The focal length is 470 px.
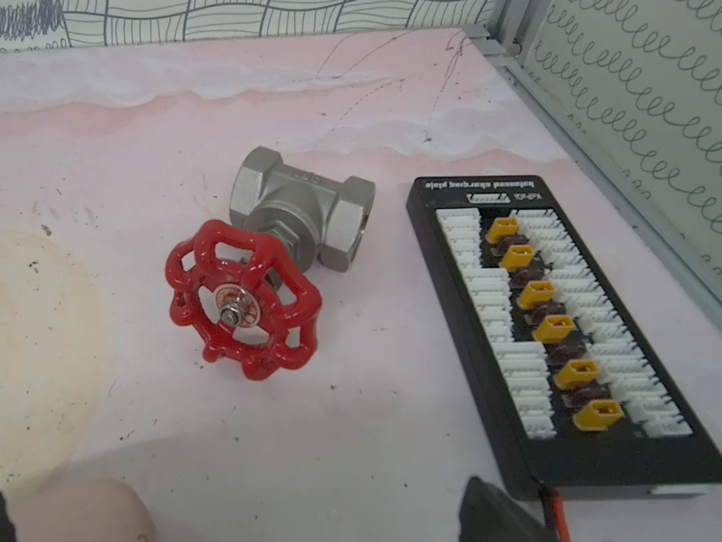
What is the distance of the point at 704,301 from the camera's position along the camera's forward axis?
297 millimetres

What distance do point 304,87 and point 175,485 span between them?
10.75 inches

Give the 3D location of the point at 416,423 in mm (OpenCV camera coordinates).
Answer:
(19, 56, 200)

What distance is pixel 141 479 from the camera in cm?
15.9

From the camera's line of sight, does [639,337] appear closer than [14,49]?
Yes

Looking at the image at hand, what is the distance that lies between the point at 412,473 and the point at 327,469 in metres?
0.031

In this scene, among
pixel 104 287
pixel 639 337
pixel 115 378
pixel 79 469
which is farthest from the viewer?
pixel 639 337

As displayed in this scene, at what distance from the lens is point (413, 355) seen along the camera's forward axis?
0.219 meters

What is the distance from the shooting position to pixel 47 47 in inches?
13.00

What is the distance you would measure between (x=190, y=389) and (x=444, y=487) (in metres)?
0.101

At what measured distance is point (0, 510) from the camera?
0.075 meters

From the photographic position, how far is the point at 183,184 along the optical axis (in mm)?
257

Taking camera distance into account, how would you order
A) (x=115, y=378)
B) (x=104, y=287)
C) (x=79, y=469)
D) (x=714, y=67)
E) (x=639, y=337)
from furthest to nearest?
(x=714, y=67), (x=639, y=337), (x=104, y=287), (x=115, y=378), (x=79, y=469)

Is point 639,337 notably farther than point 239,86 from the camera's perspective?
No

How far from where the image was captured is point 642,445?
0.198 metres

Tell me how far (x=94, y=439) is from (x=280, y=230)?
0.110m

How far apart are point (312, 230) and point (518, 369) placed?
9.5cm

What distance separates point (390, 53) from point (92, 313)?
0.306m

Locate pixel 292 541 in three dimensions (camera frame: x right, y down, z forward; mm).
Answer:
(-24, 85, 162)

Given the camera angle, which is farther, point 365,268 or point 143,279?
point 365,268

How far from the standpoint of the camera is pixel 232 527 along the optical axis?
6.25 inches

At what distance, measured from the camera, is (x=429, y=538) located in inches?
6.90

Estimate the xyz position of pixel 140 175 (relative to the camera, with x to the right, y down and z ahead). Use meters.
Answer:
(-0.131, -0.054, 0.255)
